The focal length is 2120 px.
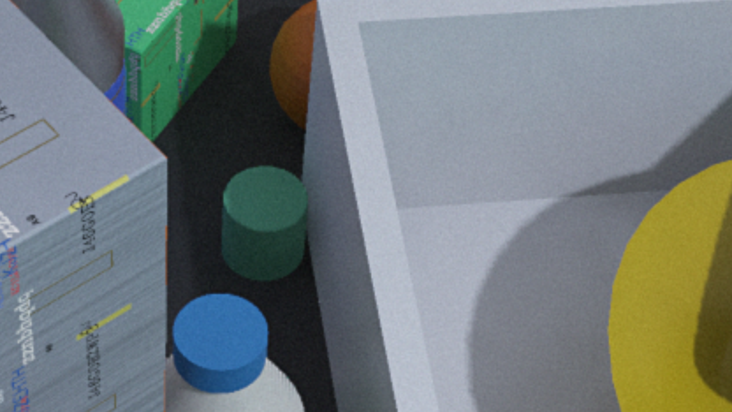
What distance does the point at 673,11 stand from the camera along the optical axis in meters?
0.846

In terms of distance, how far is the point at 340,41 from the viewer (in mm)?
816

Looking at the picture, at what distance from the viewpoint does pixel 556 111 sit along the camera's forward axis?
88.3cm

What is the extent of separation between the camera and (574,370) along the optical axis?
870 mm

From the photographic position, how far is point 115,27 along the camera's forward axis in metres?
0.815

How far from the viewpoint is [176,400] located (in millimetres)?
682

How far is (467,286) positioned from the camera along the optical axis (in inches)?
35.17

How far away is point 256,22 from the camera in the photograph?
986 mm

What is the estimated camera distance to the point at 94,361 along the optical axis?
1.791 ft

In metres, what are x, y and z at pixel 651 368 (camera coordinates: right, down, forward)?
(0.104, 0.059, 0.777)
